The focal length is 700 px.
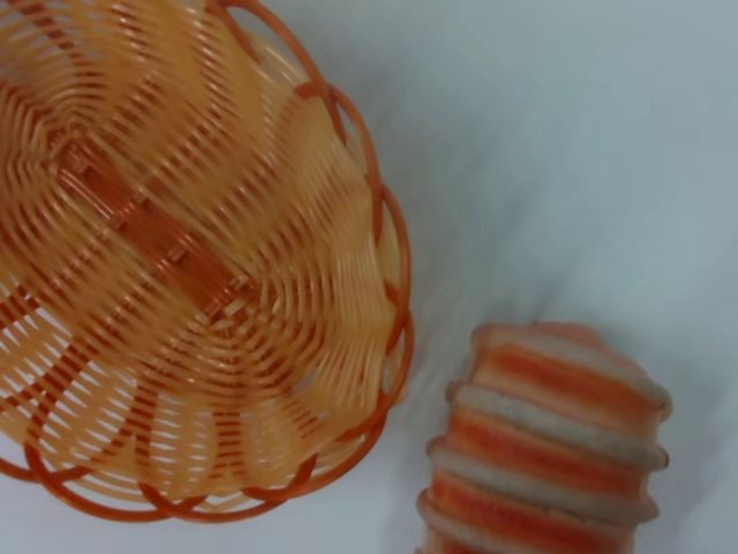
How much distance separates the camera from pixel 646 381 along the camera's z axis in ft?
0.573

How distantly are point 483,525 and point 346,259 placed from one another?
80 mm

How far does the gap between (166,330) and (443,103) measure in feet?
0.365

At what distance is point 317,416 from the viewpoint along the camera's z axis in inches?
7.65

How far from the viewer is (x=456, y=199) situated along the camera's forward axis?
217 mm

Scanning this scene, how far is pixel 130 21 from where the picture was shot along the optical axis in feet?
0.689

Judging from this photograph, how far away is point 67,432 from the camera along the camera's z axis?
0.648 ft

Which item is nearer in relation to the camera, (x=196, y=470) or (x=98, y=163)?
(x=196, y=470)

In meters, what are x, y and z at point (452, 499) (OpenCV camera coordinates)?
(0.019, 0.056, 0.179)

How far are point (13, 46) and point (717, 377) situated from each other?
0.236 m

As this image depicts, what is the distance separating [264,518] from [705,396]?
0.136 m

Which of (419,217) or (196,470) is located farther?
(419,217)

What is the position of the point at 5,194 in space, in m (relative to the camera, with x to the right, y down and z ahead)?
(-0.116, -0.026, 0.221)

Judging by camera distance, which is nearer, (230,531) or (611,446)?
(611,446)

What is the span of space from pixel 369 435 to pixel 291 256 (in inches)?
2.47

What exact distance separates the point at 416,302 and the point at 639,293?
6.6 centimetres

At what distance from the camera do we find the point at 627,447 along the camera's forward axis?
0.170 meters

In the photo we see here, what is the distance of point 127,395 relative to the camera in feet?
0.698

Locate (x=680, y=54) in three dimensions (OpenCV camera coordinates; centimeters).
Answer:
(9.2, -6.7, 21.2)

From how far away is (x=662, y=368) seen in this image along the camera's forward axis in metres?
0.206

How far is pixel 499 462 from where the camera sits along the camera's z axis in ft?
0.572
